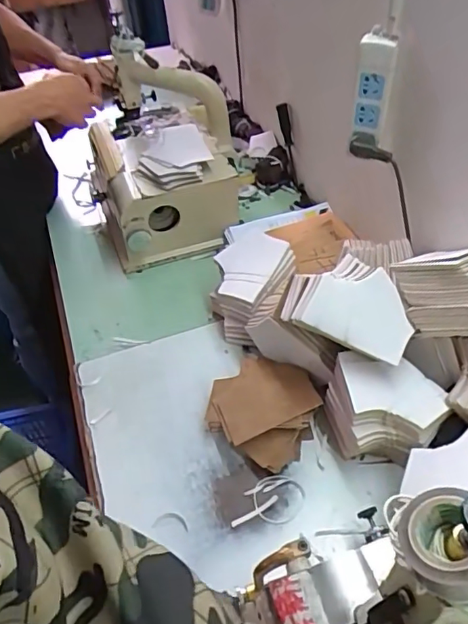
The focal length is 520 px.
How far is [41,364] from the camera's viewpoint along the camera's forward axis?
130.2 centimetres

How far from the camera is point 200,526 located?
63.5 centimetres

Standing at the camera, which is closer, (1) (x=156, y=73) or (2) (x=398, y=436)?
(2) (x=398, y=436)

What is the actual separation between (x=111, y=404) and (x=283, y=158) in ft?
2.127

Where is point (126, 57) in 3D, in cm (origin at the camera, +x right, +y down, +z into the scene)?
(-19.1, -45.4, 91.4)

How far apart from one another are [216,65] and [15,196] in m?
0.702

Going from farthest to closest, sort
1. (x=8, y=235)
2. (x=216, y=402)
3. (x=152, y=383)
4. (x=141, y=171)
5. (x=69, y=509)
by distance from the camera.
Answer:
(x=8, y=235)
(x=141, y=171)
(x=152, y=383)
(x=216, y=402)
(x=69, y=509)

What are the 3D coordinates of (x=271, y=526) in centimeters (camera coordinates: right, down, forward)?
(4.6, 26.0, 63.4)

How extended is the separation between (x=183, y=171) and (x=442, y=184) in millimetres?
423

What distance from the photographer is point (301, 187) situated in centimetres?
109.4

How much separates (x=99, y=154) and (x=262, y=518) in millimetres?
733

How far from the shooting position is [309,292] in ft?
2.112

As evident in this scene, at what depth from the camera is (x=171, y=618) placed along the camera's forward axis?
13.47 inches

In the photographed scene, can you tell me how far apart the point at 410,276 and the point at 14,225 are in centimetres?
76.4

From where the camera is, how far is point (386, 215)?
123.9 centimetres

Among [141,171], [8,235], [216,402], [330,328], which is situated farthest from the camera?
[8,235]

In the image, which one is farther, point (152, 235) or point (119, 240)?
point (119, 240)

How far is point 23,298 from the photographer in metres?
1.096

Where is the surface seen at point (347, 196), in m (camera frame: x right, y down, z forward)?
(0.272, -0.277, 1.235)

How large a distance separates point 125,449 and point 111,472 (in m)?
0.038

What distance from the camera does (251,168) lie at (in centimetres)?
114.9

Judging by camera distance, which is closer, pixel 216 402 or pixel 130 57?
pixel 216 402

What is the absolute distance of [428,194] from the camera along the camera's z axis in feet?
2.298
